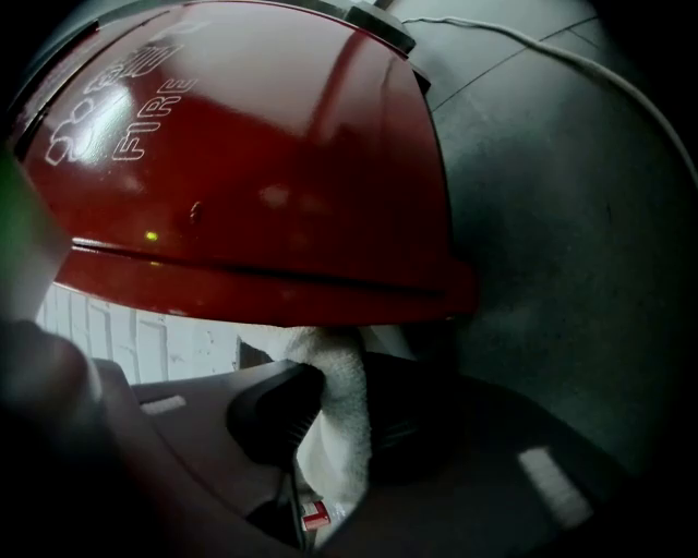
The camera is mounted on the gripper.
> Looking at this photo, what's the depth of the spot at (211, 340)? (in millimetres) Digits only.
201
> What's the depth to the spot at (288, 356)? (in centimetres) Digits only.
9.1
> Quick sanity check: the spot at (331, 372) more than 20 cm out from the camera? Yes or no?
No
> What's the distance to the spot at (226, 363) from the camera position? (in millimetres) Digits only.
206
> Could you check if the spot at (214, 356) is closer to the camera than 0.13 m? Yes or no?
No
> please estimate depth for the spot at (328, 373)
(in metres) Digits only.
0.082
